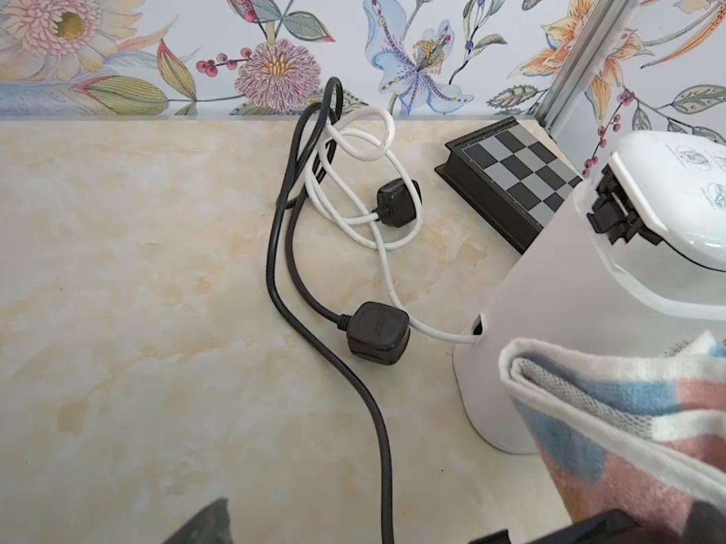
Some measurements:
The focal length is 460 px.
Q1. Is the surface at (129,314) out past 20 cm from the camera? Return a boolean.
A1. true

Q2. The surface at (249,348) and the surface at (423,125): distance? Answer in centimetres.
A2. 38.1 cm

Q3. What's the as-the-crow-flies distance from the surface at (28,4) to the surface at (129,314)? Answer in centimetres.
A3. 24.5 cm

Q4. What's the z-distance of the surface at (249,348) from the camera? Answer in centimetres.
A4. 36.4 cm

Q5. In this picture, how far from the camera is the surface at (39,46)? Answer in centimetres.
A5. 44.0 cm

